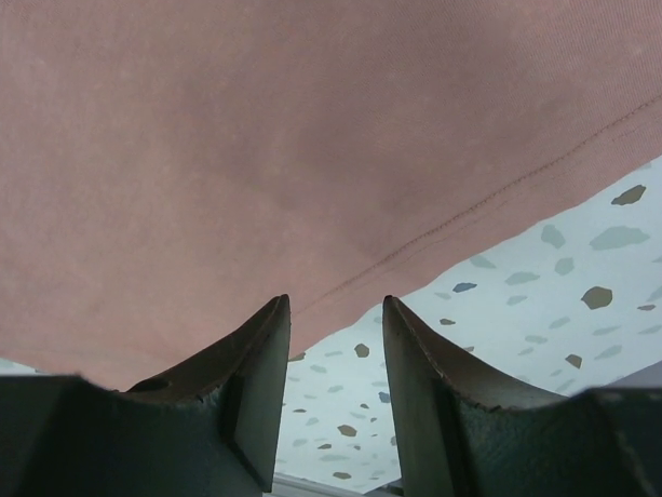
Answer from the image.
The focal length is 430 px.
* **hem visible:** 1.
